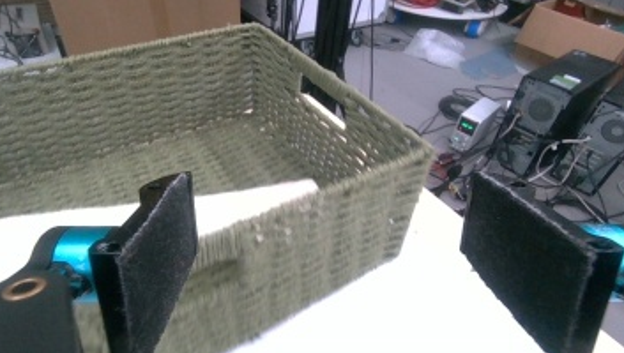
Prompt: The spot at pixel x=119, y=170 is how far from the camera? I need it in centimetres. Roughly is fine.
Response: 39 cm.

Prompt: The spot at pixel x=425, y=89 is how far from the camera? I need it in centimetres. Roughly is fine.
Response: 200 cm.

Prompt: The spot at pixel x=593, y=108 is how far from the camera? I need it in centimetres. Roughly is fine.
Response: 143 cm.

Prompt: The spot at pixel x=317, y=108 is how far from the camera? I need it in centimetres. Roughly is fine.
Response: 37 cm.

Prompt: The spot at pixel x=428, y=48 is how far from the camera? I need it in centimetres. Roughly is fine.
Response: 233 cm.

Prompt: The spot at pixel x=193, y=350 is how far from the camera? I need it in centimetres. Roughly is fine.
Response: 24 cm.

